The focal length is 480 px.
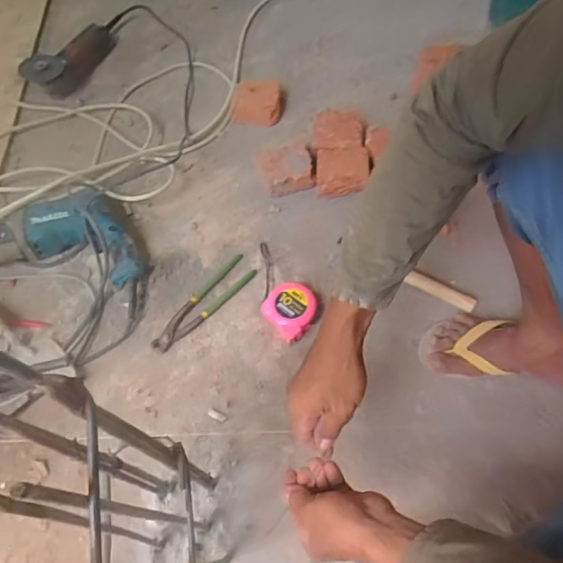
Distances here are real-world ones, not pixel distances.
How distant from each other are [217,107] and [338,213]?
0.40 metres

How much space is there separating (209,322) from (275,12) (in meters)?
0.94

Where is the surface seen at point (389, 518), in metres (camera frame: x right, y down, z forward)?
(0.094, 0.208, 0.424)

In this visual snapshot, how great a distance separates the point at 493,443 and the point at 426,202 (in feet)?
1.61

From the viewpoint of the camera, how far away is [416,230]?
0.44 metres

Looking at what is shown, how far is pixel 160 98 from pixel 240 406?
0.73 m

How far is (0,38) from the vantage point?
121.3 cm

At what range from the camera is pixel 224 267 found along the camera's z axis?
2.897 feet

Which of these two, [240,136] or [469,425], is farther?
[240,136]

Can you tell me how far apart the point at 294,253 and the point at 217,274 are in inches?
5.84

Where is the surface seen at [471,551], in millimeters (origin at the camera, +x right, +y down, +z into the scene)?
(150, 214, 383)

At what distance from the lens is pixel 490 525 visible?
0.69m

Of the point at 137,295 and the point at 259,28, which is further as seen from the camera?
the point at 259,28

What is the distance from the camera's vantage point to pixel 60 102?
42.09 inches

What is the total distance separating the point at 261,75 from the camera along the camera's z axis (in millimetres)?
1151

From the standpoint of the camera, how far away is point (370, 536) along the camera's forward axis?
1.364ft

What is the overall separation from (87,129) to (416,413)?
87.1 cm

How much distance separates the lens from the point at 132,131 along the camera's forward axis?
1034mm

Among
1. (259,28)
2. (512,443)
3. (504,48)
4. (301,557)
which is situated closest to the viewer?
(504,48)

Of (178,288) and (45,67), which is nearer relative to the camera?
(178,288)

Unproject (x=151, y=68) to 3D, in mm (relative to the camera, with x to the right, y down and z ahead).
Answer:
(-306, -502, 1143)

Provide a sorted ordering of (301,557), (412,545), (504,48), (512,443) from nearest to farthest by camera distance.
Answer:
(504,48)
(412,545)
(301,557)
(512,443)

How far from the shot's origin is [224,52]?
1.19m
